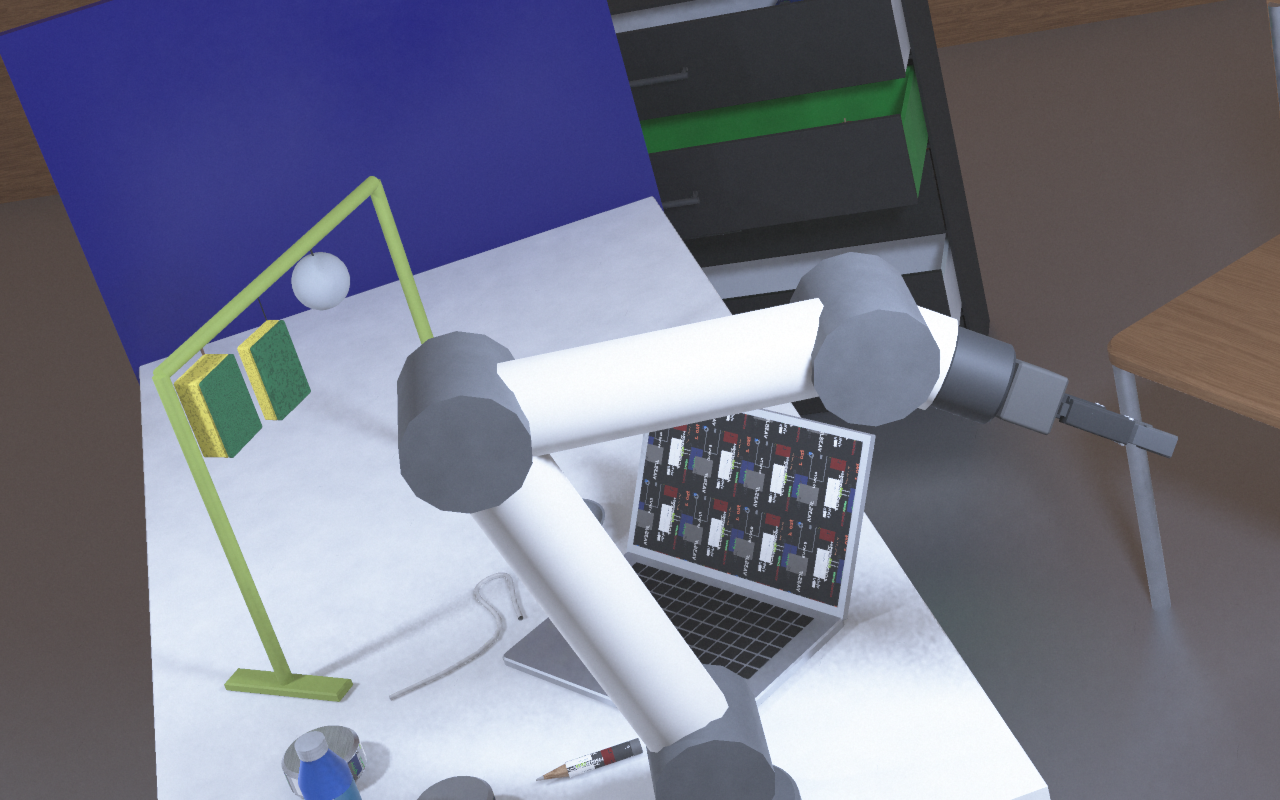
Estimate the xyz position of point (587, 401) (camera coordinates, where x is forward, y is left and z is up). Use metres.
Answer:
(1.748, 0.043, -0.001)

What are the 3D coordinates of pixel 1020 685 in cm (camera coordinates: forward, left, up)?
(313.6, -56.0, -42.0)

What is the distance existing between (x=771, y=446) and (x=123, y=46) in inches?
50.68

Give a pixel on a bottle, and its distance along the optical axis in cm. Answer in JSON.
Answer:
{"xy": [323, 771], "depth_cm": 206.4}

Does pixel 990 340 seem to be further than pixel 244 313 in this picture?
No

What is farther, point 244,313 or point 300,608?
point 244,313

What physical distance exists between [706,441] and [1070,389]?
1.597 m

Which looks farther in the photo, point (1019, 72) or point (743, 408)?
point (1019, 72)

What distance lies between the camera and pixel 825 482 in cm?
225.8

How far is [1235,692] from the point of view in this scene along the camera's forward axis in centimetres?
300.4

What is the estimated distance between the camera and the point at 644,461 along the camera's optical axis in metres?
2.440

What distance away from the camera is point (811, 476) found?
7.451 feet

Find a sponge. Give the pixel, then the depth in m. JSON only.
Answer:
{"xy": [274, 370], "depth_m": 2.339}

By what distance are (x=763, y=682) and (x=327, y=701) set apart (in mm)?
512

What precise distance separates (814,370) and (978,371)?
144mm

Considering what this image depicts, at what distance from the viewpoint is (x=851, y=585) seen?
224.0cm

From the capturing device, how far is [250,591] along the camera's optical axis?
2332 millimetres

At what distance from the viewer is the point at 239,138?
3156 mm

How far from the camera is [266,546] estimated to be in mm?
2698
